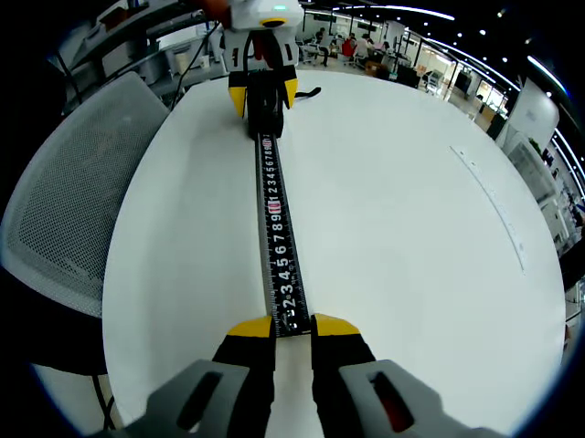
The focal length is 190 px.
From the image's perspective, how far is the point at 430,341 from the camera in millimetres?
112

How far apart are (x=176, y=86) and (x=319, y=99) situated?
0.92 meters

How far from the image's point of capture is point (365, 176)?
205 millimetres

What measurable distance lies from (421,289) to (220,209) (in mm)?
199

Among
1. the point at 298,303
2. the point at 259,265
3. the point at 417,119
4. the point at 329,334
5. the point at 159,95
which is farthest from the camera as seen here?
the point at 159,95

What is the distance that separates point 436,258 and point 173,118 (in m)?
0.48

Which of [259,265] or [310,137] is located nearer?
[259,265]

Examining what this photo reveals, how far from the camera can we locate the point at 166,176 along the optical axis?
0.20m

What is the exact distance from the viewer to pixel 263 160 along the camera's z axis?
0.643ft

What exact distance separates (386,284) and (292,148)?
0.604ft

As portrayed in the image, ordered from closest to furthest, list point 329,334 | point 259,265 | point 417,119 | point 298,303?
point 329,334
point 298,303
point 259,265
point 417,119

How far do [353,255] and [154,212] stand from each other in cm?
20.6

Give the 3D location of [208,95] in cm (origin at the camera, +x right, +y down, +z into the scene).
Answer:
(-20.6, -31.0, 34.6)

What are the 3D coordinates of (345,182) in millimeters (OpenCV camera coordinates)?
(52, -46, 197)

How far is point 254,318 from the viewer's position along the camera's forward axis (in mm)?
125

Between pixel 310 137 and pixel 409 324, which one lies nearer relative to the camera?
pixel 409 324

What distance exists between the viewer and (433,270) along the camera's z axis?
14.7cm

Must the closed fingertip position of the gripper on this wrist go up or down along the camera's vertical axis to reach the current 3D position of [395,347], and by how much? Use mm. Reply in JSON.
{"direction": "down", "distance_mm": 32}

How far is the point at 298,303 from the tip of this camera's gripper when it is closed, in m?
0.01

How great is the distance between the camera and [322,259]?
0.496ft

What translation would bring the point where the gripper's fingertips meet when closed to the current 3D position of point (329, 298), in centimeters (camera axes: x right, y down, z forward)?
(2.1, -0.8, 0.9)

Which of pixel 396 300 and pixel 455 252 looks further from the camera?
pixel 455 252

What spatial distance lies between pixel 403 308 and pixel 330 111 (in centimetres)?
31.5

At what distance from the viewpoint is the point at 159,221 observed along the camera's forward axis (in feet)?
0.53

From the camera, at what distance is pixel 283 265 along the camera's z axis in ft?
0.45

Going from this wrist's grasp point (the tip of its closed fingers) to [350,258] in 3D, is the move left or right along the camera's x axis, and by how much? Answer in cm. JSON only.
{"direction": "right", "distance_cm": 4.1}

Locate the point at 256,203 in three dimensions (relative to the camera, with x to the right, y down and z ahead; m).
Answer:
(-0.037, -0.021, 0.177)
